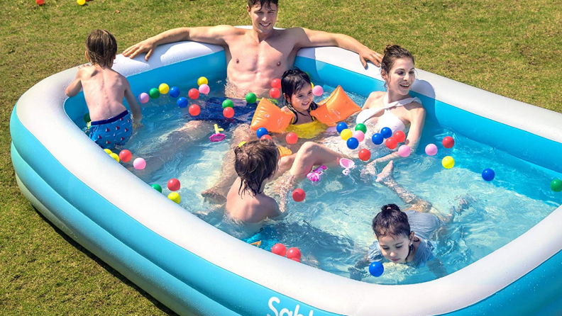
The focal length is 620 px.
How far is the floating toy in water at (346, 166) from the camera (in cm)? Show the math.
Opposite edges: (345, 158), (345, 175)
Actual span ≈ 11.6 cm
Span in pixels = 175 - 158 = 17 px
Distance from the camera = focal length * actual span / span in pixels = 620 * 11.6 / 17 = 423.1 cm
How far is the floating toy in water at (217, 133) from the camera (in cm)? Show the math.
Opposite edges: (216, 123), (216, 142)
Actual span ≈ 13.8 cm
Span in pixels = 142 - 123 = 19 px
Distance from the camera = focal length * actual span / span in pixels = 620 * 13.8 / 19 = 450.3 cm
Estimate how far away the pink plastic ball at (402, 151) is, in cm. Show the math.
Opposite edges: (396, 152), (411, 152)
Actual span ≈ 9.9 cm
Span in pixels = 411 - 396 = 15 px
Distance from the camera = focal length * actual span / span in pixels = 620 * 9.9 / 15 = 409.2 cm
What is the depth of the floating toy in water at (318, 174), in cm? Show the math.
Opposite edges: (309, 180), (326, 166)
Actual span ≈ 14.0 cm
Span in pixels = sqrt((326 - 309)^2 + (180 - 166)^2) = 22 px
Distance from the camera = focal length * actual span / span in pixels = 620 * 14.0 / 22 = 394.5 cm
